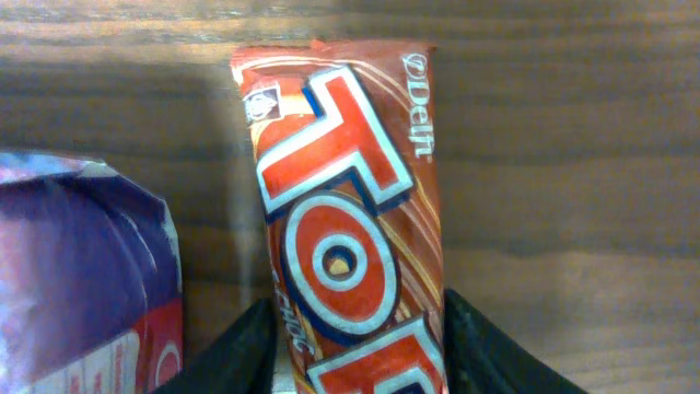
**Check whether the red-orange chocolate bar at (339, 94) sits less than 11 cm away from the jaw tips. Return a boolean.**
true

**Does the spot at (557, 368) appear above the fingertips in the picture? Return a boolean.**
false

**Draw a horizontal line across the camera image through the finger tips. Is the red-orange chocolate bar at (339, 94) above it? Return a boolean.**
true

